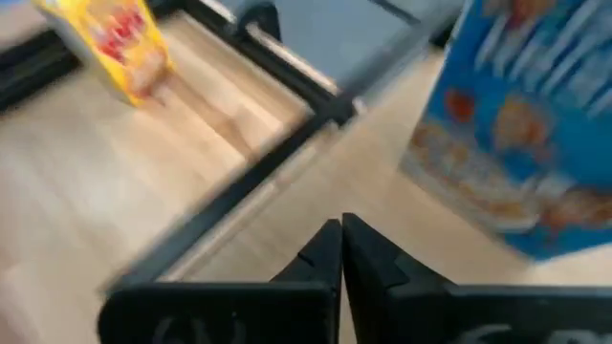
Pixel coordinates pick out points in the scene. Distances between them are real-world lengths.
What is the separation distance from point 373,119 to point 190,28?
359 millimetres

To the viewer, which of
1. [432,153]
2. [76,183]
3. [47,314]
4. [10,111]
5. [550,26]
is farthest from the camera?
[10,111]

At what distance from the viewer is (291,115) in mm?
349

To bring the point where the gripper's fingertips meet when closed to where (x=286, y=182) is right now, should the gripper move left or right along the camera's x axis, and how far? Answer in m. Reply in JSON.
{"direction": "left", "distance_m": 0.023}

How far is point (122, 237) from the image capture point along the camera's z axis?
0.284 m

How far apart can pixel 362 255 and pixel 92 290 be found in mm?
288

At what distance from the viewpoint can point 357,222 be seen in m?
0.095

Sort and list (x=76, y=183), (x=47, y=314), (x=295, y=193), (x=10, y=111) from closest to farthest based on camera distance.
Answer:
(x=295, y=193), (x=47, y=314), (x=76, y=183), (x=10, y=111)

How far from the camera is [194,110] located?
352 mm

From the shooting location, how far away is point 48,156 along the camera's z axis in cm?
32.2

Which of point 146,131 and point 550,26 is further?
point 146,131

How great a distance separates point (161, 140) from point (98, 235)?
110 mm

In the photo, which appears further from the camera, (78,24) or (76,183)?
(76,183)

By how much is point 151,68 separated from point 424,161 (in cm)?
33.5

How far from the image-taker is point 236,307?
0.115 ft

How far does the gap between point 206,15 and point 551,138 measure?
0.433m

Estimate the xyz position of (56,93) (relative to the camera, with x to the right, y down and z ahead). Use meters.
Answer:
(-0.301, -0.093, 0.361)

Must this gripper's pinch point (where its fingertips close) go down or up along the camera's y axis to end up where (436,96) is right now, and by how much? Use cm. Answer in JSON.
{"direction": "up", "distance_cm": 4.3}

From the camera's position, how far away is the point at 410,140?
0.129 metres

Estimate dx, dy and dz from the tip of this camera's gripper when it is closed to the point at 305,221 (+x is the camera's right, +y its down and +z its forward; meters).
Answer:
(-0.014, 0.003, 0.030)

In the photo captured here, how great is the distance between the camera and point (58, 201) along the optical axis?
0.300 m

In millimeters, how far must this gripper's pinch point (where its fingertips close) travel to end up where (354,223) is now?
16

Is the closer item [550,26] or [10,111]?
[550,26]

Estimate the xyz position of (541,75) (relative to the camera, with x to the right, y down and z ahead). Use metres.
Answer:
(0.056, -0.024, 0.075)

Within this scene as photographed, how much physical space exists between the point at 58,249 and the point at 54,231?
0.020m

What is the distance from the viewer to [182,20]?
420 mm

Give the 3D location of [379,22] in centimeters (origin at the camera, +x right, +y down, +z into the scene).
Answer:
(9.3, -21.1, 43.6)
